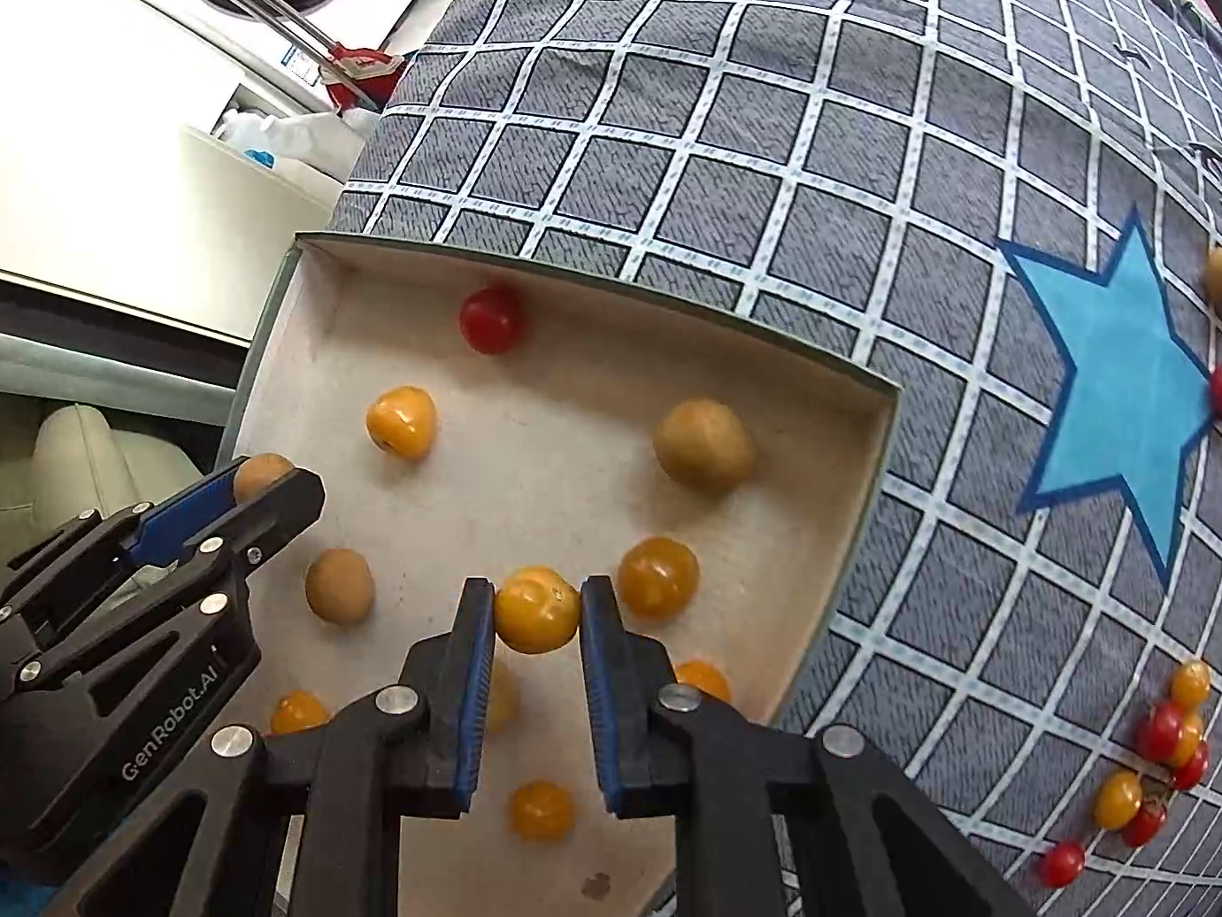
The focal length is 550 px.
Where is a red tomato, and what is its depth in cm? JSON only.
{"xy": [490, 316], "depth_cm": 16.7}
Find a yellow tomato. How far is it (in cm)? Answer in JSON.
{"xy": [534, 607], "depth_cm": 11.8}
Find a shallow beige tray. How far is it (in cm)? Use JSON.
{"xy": [539, 472], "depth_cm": 17.3}
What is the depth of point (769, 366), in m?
0.136
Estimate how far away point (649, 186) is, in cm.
17.0
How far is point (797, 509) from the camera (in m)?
0.142
